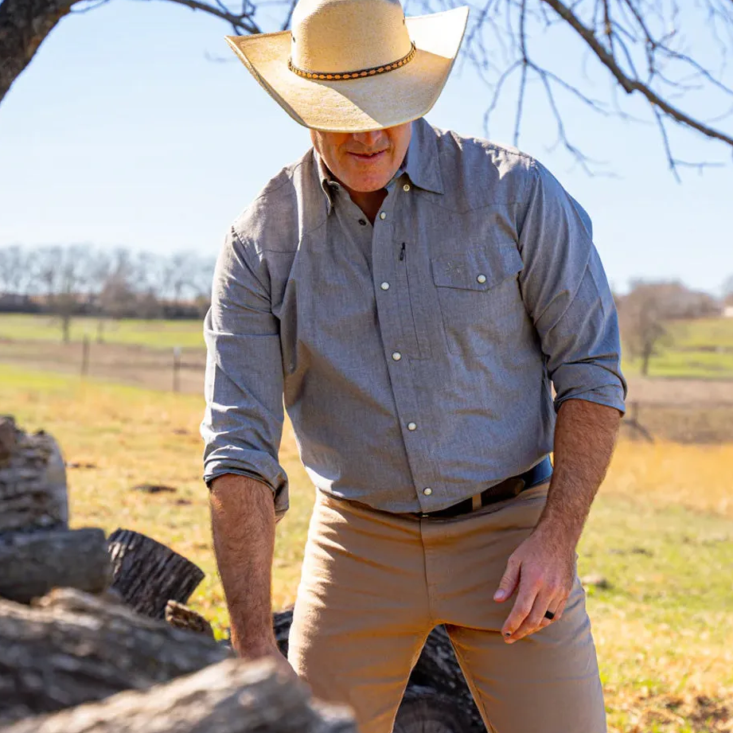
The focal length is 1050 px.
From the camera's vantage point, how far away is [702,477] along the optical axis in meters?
20.0

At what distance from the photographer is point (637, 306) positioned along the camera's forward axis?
63335mm

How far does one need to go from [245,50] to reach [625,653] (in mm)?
4794

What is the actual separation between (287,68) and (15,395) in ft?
92.7

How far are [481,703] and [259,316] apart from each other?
47.7 inches

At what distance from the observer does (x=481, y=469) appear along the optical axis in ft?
9.24

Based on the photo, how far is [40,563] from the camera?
149cm

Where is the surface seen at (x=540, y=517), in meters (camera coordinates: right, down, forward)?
(0.45, 0.39, 2.72)

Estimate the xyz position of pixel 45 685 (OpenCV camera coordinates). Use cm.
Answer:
(-38, 38, 126)

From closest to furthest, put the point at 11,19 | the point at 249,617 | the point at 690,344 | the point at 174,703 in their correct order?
the point at 174,703, the point at 249,617, the point at 11,19, the point at 690,344

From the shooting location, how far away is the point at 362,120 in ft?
8.52

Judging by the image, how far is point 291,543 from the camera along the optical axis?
10.2 meters

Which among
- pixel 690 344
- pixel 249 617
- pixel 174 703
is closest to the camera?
pixel 174 703

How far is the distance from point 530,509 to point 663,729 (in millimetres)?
2785

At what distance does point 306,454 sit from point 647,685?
3430mm

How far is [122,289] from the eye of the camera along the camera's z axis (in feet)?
250

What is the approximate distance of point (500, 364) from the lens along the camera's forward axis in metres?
2.84

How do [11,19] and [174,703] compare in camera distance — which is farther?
[11,19]

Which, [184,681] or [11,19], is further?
[11,19]

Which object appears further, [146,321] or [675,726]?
[146,321]

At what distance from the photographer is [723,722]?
5.27 metres

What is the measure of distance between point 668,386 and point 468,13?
54.0 meters

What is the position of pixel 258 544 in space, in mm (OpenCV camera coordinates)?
(-266, 438, 2580)
